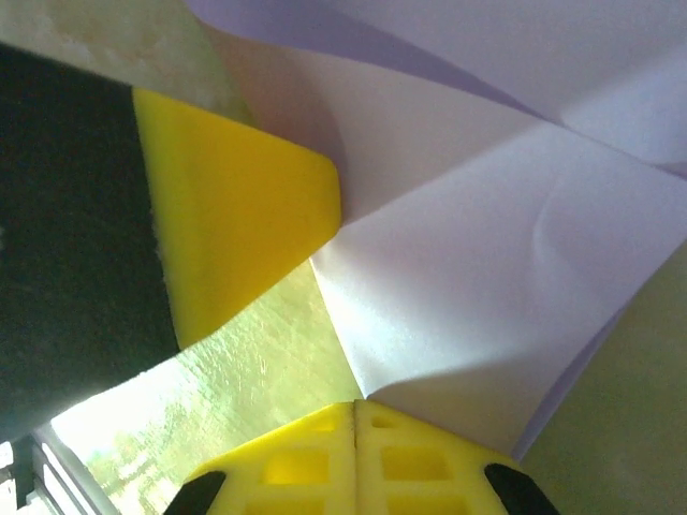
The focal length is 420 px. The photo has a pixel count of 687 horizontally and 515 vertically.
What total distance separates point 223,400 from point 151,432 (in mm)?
55

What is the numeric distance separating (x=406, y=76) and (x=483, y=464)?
2.54 inches

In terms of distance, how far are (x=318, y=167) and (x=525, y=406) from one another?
56mm

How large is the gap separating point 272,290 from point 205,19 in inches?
2.57

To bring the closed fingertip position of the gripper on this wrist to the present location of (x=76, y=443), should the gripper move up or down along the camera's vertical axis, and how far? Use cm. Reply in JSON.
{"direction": "down", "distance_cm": 5.7}

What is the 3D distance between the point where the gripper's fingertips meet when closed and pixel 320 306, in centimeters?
2.7

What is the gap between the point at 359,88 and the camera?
0.078 metres

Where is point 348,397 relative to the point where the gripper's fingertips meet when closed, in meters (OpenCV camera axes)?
(-0.001, -0.004, 0.003)

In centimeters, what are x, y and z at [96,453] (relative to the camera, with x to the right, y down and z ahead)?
(-11.8, 9.2, 19.5)

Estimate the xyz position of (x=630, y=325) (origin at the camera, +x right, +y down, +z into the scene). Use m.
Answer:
(0.042, 0.010, 0.061)

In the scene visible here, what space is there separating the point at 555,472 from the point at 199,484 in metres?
0.059

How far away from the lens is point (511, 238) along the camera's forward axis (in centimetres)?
6.8

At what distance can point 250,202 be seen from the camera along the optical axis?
6.2 cm

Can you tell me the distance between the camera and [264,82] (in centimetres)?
9.0

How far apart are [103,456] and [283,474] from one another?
0.540 ft

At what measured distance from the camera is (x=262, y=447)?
71 mm

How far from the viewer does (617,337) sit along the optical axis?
62mm

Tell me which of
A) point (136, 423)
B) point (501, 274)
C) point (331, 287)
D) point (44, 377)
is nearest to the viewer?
point (44, 377)

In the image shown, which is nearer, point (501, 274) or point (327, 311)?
point (501, 274)

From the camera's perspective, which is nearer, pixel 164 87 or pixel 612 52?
pixel 612 52

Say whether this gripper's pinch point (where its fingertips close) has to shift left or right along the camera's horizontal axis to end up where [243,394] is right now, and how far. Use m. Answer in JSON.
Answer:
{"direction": "left", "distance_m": 0.031}

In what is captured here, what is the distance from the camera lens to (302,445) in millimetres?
71

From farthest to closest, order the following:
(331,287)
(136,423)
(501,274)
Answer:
1. (136,423)
2. (331,287)
3. (501,274)

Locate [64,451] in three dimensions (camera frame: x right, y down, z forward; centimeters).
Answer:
(-15.0, 10.3, 22.0)

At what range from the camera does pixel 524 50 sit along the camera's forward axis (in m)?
0.061

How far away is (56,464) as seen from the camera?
23.3 centimetres

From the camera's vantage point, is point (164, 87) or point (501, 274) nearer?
point (501, 274)
